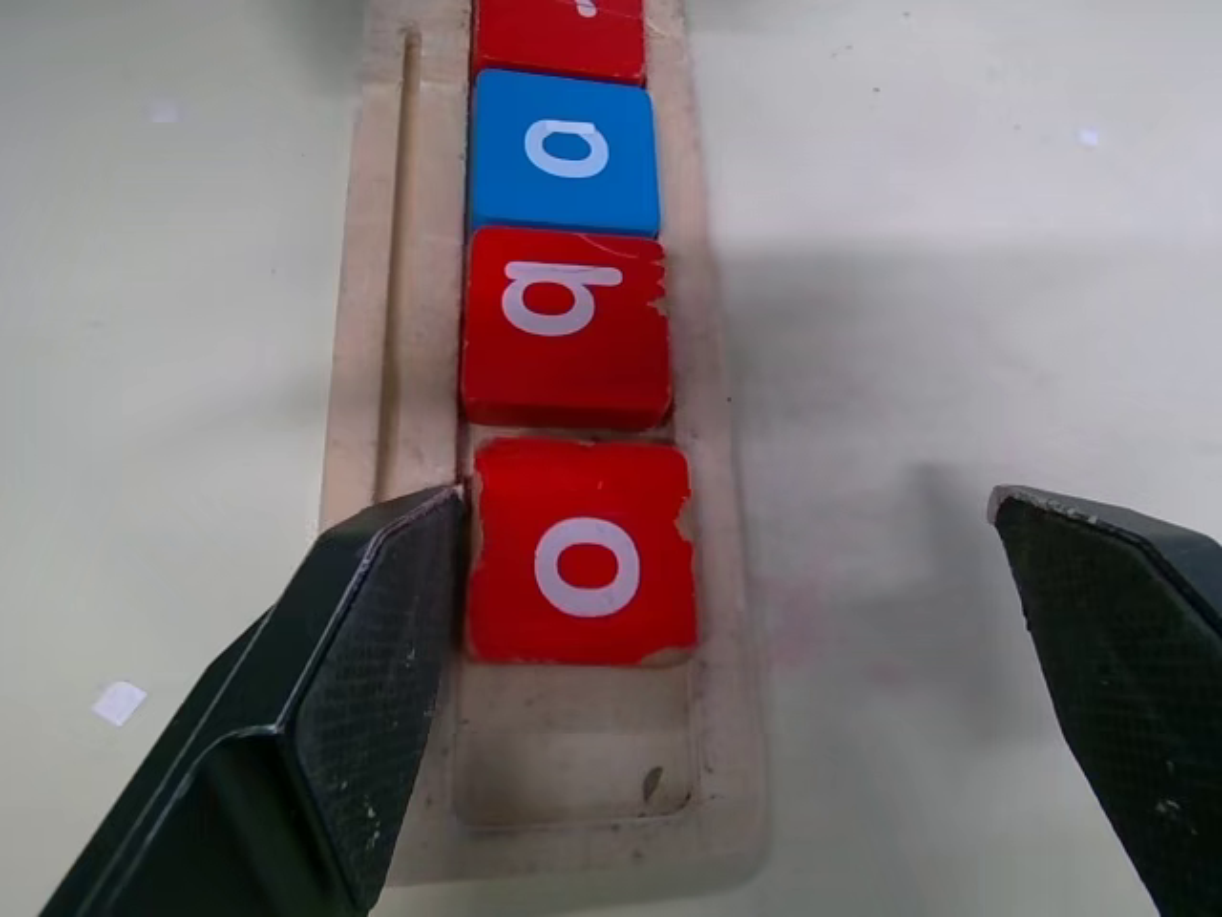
**Question:** Measure the width of the tile seen at (562, 148) from the image. Reply in plain English.
**Answer:** The tile seen at (562, 148): about 1.3 in.

**Question:** need width of the red block seen at (583, 581)
Reply in plain English.
**Answer:** Best guess: 1.2 in.

**Question:** What's the camera's distance to the red block seen at (583, 581)? Reply in plain English.
**Answer:** Roughly 4.0 in.

**Question:** Let me know the depth of the tile seen at (562, 148). Reply in plain English.
**Answer:** The depth is 5.0 in.

**Question:** how far is the red block seen at (583, 581) from the wooden tray seen at (558, 768) in real life
Reply in plain English.
**Answer:** approx 1.0 in

